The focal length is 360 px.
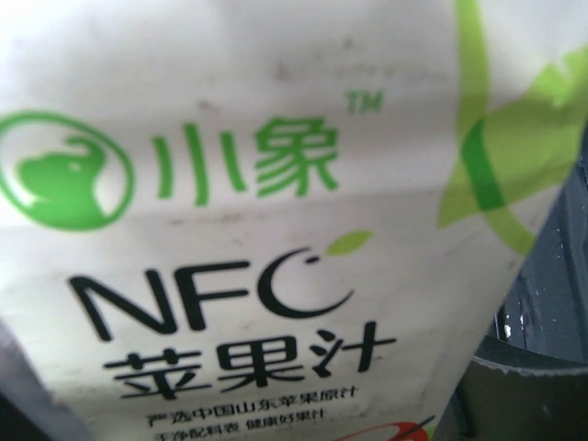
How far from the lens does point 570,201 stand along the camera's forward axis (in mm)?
237

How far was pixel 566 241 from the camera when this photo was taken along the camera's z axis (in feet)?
0.746

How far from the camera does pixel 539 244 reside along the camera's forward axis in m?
0.230

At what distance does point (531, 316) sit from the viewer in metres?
0.215

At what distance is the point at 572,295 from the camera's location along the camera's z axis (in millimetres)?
214

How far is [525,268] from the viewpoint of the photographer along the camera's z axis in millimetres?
227

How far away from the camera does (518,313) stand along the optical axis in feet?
0.713
